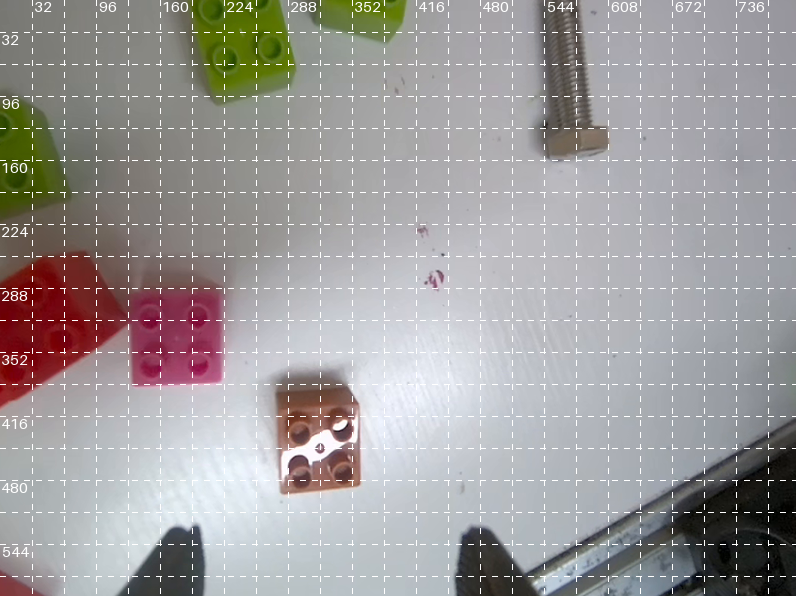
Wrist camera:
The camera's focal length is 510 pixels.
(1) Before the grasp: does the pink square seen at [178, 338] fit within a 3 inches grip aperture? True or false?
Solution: true
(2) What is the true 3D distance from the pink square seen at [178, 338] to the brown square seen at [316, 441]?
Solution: 2.5 inches
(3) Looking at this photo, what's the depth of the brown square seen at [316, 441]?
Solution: 7.6 inches
